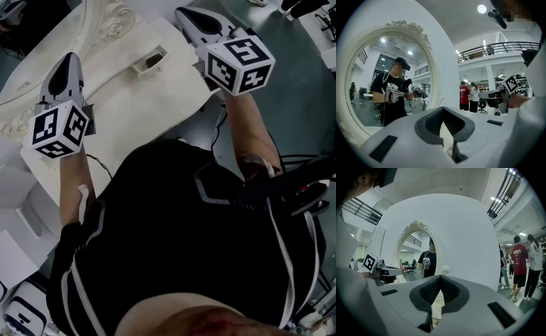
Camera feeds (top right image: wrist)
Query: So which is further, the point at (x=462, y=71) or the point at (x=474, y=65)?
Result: The point at (x=462, y=71)
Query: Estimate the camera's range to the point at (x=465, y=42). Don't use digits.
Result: Three hundred nine centimetres
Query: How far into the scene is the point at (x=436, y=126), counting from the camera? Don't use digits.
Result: Eight centimetres
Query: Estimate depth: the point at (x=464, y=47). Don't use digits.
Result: Three hundred fifty-seven centimetres
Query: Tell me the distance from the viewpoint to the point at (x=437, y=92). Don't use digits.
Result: Thirty-two centimetres
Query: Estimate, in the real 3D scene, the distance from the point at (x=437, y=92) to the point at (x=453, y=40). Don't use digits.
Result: Four hundred fifty-five centimetres
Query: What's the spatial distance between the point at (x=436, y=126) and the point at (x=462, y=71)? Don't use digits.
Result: Three hundred seventeen centimetres
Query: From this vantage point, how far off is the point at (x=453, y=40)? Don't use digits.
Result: Three hundred fourteen centimetres
